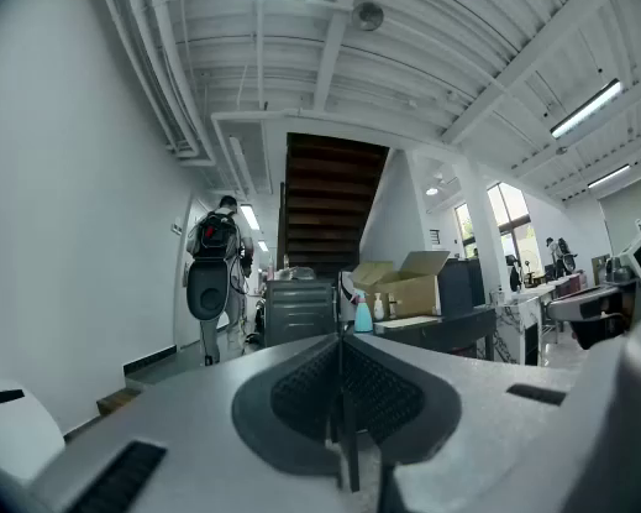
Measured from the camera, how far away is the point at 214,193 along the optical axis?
8.985 feet

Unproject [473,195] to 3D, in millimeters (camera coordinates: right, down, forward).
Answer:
(1878, -734, 1790)

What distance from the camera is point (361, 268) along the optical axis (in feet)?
5.647

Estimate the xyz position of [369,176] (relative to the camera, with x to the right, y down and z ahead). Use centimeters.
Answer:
(65.3, -107.9, 230.1)

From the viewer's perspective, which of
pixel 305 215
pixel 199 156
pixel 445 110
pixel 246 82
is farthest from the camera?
pixel 305 215

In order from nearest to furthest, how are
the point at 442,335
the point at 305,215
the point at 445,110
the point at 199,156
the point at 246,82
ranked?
1. the point at 442,335
2. the point at 246,82
3. the point at 445,110
4. the point at 199,156
5. the point at 305,215

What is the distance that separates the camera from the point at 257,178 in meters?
2.733

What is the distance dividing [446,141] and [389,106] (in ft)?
3.022

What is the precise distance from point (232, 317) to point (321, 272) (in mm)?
2017

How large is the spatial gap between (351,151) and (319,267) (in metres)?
1.973

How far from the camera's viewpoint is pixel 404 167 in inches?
75.53

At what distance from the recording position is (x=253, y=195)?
310.2 cm

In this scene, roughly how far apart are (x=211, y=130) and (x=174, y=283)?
184.0 cm

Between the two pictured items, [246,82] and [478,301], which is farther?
[478,301]

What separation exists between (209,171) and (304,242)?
6.030 ft

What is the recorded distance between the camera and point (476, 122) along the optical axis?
1369mm

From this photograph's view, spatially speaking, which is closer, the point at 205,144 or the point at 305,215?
the point at 205,144

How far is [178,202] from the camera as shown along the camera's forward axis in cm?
198.2

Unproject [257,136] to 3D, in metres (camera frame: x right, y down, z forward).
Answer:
(-0.776, -1.415, 1.933)

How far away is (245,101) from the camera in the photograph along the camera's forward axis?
1.467 meters

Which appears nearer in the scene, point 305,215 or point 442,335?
point 442,335

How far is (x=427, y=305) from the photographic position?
4.245ft

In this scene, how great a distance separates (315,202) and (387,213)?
39.58 inches
